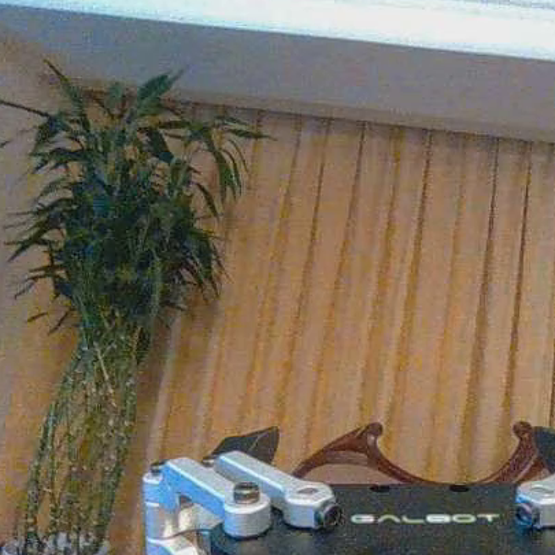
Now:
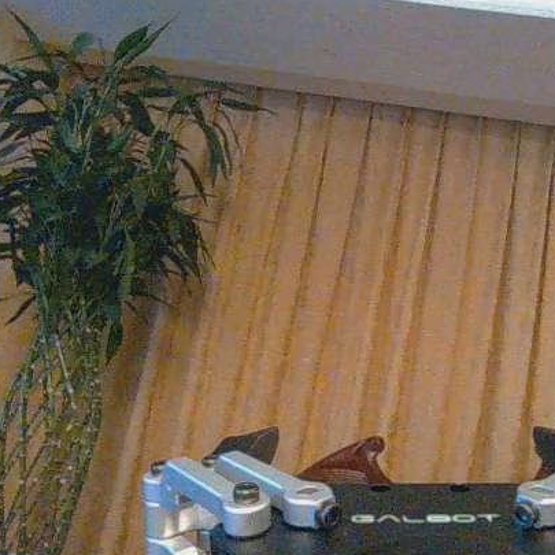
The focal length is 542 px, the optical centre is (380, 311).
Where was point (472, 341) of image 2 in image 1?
[458, 337]
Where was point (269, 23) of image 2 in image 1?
[270, 60]
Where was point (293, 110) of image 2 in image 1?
[292, 130]
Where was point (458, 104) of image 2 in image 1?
[441, 123]
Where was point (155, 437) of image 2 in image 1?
[177, 431]
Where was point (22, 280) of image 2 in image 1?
[60, 293]
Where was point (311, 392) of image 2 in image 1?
[316, 386]
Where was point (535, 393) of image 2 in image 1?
[515, 382]
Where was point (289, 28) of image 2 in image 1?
[289, 64]
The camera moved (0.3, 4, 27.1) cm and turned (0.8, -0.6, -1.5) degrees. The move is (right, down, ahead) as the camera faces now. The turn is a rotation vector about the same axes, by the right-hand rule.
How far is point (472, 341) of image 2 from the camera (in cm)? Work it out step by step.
Match in image 1: (458, 337)
Lens distortion: small
Without the rotation = (458, 337) rotated by (-0.8, 0.6, 1.5) degrees = (463, 347)
Shift in x = 463 - 472 = -9 px, too small to triangulate
Depth by eye ≈ 231.8 cm
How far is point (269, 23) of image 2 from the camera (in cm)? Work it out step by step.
Match in image 1: (270, 60)
Lens distortion: small
Without the rotation = (270, 60) rotated by (-0.8, 0.6, 1.5) degrees = (283, 67)
Shift in y = 67 - 23 = 44 px
Pixels from centre = 67 - 311 = -244 px
Depth = (focal length * move down - pixels from centre * move ahead) / shift = (542 * 4 - (-244) * 27.1) / 44 = (2168 - (-6612.4)) / 44 = 8780.4 / 44 = 199.6 cm
